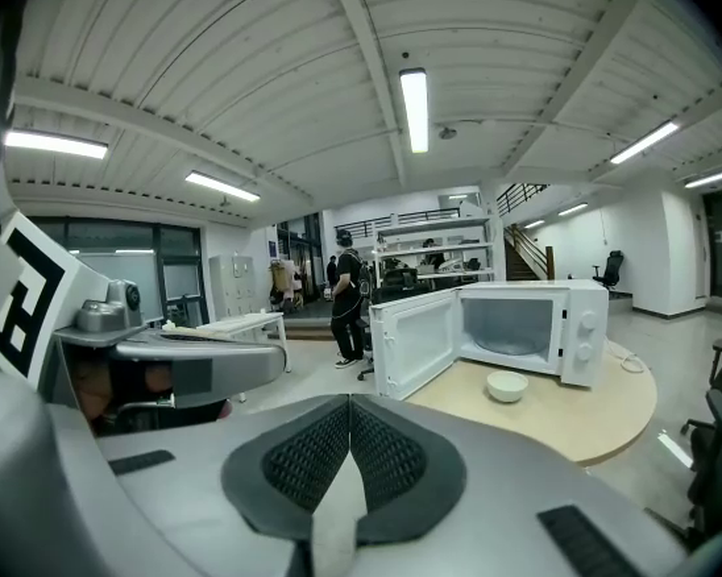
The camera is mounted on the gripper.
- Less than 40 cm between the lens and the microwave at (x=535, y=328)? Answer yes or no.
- No.
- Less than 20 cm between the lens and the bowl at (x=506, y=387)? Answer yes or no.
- No.
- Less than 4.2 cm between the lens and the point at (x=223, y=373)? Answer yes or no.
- No.
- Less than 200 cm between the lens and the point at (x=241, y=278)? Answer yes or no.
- No.
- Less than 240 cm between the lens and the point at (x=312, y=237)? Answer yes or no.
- No.
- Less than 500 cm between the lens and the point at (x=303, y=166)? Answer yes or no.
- Yes.
